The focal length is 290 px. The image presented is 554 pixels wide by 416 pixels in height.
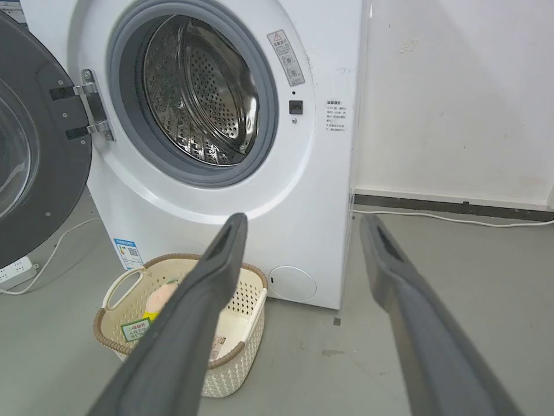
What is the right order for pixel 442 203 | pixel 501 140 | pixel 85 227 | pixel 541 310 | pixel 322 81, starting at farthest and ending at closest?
pixel 85 227 → pixel 442 203 → pixel 501 140 → pixel 541 310 → pixel 322 81

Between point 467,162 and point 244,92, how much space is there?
752mm

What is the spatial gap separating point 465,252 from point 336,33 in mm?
772

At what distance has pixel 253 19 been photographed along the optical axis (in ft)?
1.364

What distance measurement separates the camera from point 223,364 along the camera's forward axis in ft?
1.477

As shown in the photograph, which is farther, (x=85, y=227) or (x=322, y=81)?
(x=85, y=227)

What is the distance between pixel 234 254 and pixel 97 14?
0.608 metres

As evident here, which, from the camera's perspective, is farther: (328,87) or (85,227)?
(85,227)

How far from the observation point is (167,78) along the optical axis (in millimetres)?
695

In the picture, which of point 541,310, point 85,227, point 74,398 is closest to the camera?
point 74,398

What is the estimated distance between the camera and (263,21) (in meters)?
0.413

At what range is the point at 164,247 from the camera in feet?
2.368

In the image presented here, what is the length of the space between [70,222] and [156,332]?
4.404ft

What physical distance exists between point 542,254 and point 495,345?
0.418 metres

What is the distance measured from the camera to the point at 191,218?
0.647 m

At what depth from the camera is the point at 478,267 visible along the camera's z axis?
2.539 feet

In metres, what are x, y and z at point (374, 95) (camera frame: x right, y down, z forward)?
(0.311, -0.362, 0.885)

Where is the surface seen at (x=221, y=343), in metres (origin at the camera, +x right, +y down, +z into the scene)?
(-0.122, 0.298, 0.635)

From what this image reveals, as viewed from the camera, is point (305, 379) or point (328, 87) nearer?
point (328, 87)

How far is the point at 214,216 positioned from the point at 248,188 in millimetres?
116

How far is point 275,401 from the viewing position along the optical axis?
53.5 centimetres

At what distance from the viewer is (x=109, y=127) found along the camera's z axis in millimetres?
604

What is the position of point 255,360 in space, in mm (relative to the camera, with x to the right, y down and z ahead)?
(-44, 323, 605)
